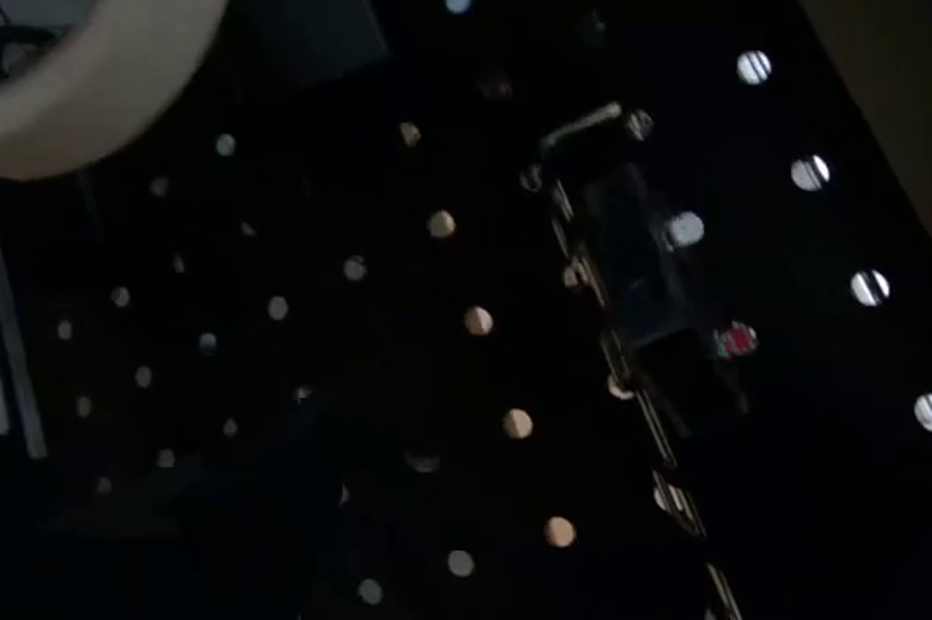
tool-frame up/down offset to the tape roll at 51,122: up: 0.051 m
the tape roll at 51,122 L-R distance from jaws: left: 0.103 m
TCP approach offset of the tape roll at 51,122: 0.029 m
